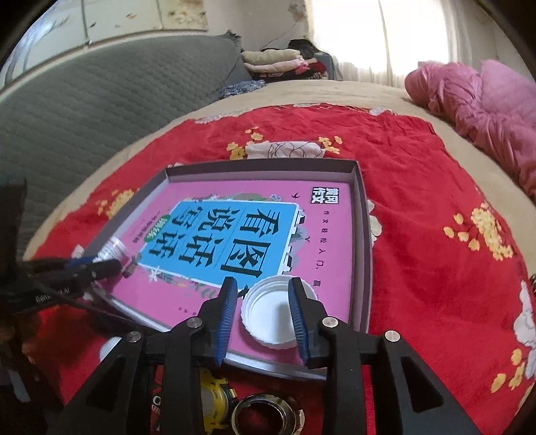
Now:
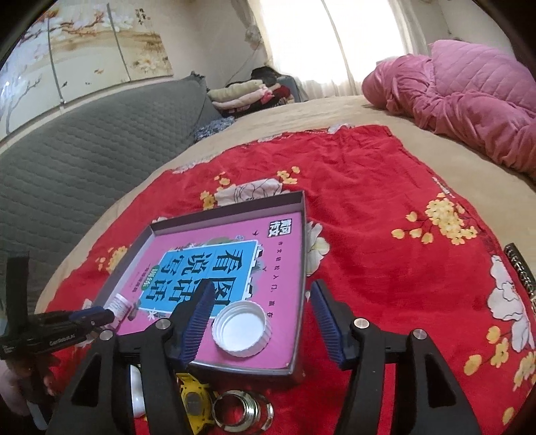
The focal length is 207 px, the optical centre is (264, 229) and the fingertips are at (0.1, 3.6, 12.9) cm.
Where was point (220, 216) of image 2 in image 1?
[252, 170]
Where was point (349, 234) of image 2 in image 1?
[403, 219]
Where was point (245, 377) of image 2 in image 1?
[276, 377]
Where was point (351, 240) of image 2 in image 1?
[406, 226]
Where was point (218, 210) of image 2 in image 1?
[249, 163]
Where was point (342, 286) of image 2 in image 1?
[394, 276]
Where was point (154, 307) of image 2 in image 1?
[159, 265]
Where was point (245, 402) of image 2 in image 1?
[282, 411]
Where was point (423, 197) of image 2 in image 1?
[467, 202]
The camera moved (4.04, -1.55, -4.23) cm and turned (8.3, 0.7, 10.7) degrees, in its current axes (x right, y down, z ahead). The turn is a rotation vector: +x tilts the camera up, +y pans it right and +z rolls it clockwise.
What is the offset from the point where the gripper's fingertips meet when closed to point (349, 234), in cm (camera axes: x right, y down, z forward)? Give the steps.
Match in image 1: (403, 219)
Lens distortion: too large to triangulate
Depth by eye ≈ 22.1 cm
Right of the camera ≈ 9.6 cm
Down from the camera ≈ 0.5 cm
Offset = (right, down, depth) - fingertips = (9.6, 0.5, 22.1) - (0.1, 3.6, 12.9) = (9.5, -3.1, 9.2) cm
Would closing now pinch that exact spot? no
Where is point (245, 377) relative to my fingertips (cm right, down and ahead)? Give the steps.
Match in image 1: (276, 377)
Lens distortion: too large to triangulate
Depth by eye ≈ 13.2 cm
Right of the camera ≈ -1.5 cm
Down from the camera ≈ 11.7 cm
Offset = (right, down, depth) - fingertips = (-1.5, 11.7, 13.2) - (0.1, 3.6, 12.9) = (-1.6, 8.1, 0.3) cm
Would closing now pinch that exact spot? no
